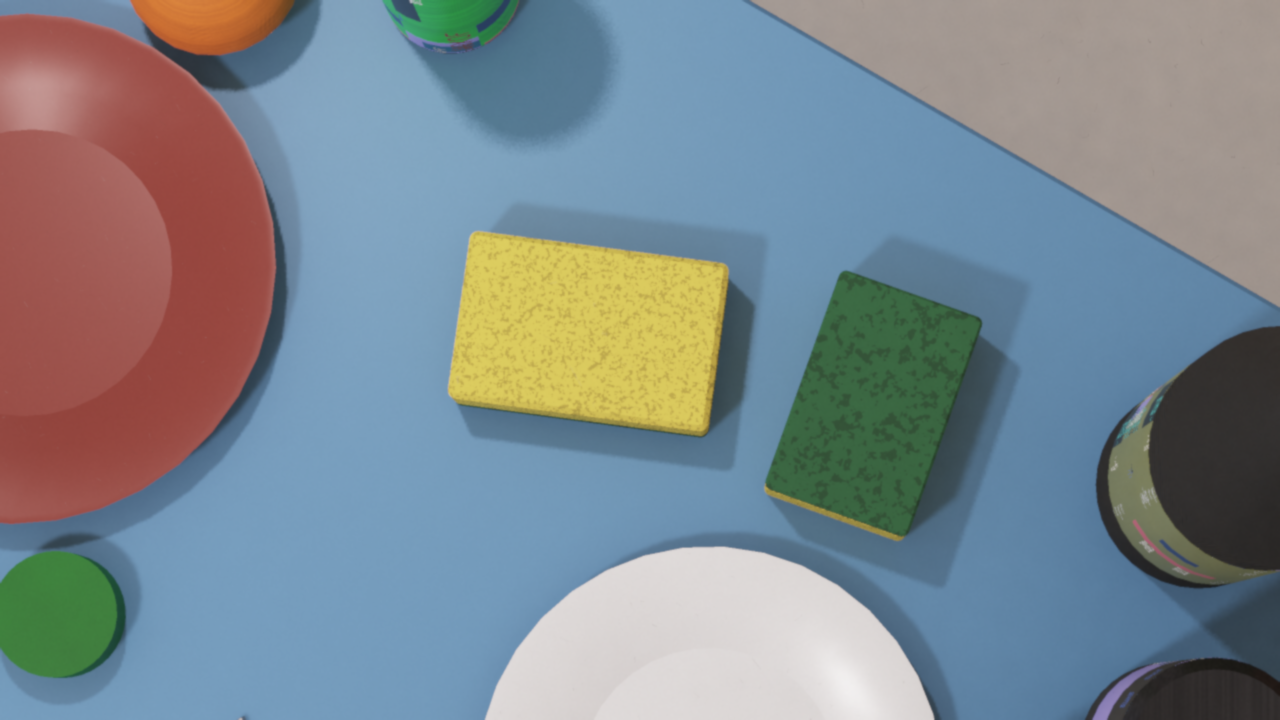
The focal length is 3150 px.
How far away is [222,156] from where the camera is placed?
1.19 metres

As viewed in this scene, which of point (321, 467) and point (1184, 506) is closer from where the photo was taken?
point (1184, 506)

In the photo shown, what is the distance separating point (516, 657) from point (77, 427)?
0.19 metres

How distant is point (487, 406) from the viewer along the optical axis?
46.26 inches

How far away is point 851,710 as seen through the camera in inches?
45.77

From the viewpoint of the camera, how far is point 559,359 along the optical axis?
1.16 meters

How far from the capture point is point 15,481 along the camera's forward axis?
1.18 metres

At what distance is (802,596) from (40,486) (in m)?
0.29

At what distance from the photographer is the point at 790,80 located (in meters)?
1.20

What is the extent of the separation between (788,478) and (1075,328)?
129mm

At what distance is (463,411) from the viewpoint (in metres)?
1.19

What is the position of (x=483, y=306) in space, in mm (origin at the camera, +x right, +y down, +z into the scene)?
(-58, -20, 1162)

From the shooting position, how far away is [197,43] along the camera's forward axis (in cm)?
116.6

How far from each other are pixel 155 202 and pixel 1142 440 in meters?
0.39

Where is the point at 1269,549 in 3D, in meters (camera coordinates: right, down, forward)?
(0.196, 0.059, 0.979)

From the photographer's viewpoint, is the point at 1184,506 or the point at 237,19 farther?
the point at 237,19

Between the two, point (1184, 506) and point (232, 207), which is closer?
point (1184, 506)
